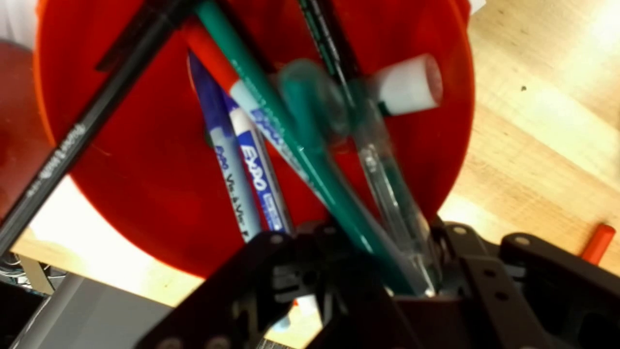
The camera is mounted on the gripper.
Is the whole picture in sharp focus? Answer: No, parts of it are blurry, including some of the pens.
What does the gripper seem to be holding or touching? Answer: It seems to have hold of one or more pens, including a green one.
Quick one: depth of the green pen at column 339, row 199, in meters? Answer: Maybe 0.115 meters.
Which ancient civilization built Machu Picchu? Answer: The Inca
Could you estimate how far the point at column 204, row 138 is from the camera, in meters? Answer: 0.178 meters, roughly.
What's the z-distance of the black pen at column 92, row 117 from the camera, in meters? Answer: Estimated at 0.106 meters.
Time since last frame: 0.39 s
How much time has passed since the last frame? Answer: 0.39 s
what depth is the point at column 314, row 143 at
Report lengths in meters. Answer: About 0.113 meters from the camera.
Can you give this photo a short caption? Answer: A black gripper reaches into a red container of pens and markers on a wooden surface.
